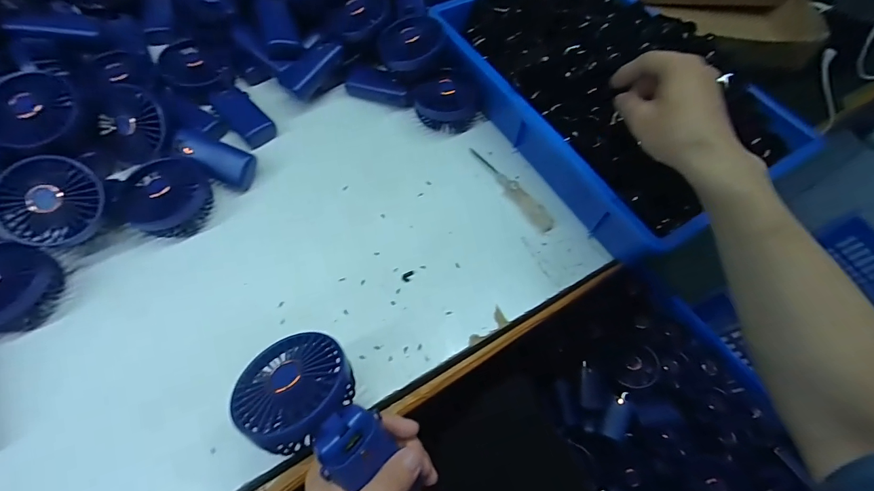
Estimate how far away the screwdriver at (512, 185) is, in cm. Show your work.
Edge pixels: (472, 148), (547, 232)
True size across the line of sight ≈ 13.5 cm
Size in pixels = √((547 − 472)² + (232 − 148)²) = 113 px
Focal length ≈ 410 px
Distance from the camera = focal length × true size / size in pixels = 410 × 13.5 / 113 = 49.0 cm
